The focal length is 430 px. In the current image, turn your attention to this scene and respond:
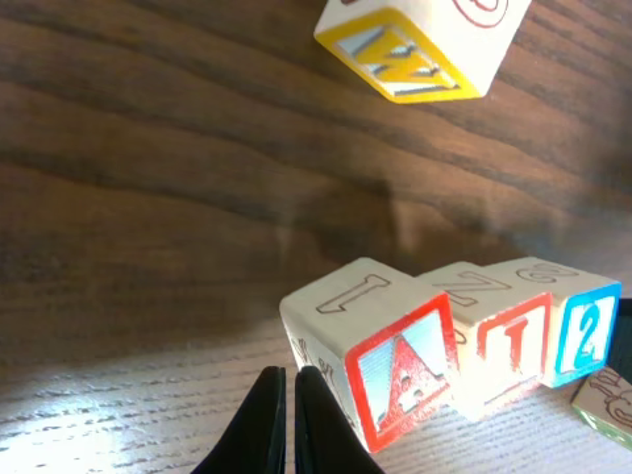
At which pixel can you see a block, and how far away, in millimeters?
(396, 369), 91 millimeters

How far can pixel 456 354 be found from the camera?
102 millimetres

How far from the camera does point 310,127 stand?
10.5 cm

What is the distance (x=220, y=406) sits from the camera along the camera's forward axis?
0.356 ft

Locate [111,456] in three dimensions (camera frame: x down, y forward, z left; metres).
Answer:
(0.051, 0.096, 0.048)

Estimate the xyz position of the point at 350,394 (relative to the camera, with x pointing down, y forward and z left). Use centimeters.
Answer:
(3.2, 8.8, -0.7)

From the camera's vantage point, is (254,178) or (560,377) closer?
(254,178)

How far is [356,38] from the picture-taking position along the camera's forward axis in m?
0.092

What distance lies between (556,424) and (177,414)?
0.593 feet

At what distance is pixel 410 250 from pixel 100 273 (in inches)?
3.36

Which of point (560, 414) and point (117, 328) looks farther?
point (560, 414)

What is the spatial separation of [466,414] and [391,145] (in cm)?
7.4

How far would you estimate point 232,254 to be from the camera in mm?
101

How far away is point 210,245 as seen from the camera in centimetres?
9.8

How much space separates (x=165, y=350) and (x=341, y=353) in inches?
1.68

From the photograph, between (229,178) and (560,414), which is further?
(560,414)

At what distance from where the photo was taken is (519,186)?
0.494 ft

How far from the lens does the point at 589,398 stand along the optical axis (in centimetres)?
19.9
